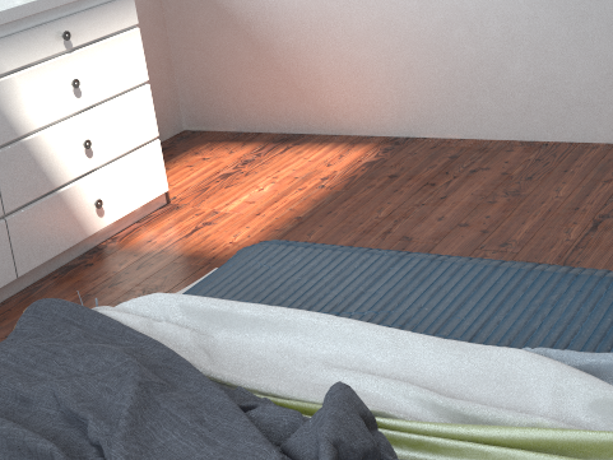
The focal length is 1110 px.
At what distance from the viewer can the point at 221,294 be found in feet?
8.63

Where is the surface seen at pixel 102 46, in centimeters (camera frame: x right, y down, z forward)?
(-70, -62, 380)

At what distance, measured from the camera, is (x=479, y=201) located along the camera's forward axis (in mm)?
3732

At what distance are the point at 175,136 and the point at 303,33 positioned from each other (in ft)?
2.77

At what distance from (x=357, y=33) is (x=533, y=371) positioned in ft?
8.88

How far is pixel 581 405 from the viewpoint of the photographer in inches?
73.1

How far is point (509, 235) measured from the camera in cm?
345

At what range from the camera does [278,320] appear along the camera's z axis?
225 centimetres

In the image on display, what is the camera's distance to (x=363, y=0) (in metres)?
4.36

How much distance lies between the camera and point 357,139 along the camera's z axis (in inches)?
181

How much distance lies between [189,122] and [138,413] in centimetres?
333

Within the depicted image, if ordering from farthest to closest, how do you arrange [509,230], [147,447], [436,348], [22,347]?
[509,230] > [22,347] > [436,348] > [147,447]

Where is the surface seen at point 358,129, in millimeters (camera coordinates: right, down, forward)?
(216, -412, 4622)

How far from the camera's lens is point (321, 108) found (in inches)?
184

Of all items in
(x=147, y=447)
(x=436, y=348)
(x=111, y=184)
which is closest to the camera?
(x=147, y=447)

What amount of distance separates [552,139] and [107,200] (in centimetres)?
164

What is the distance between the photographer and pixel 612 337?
7.10 ft

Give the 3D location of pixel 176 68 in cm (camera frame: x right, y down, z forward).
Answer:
(-59, -72, 502)

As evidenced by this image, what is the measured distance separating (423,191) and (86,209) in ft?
3.77

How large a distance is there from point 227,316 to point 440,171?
192 cm

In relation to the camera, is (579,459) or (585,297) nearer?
(579,459)

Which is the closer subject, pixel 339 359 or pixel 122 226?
pixel 339 359

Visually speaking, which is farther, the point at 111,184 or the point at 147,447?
the point at 111,184
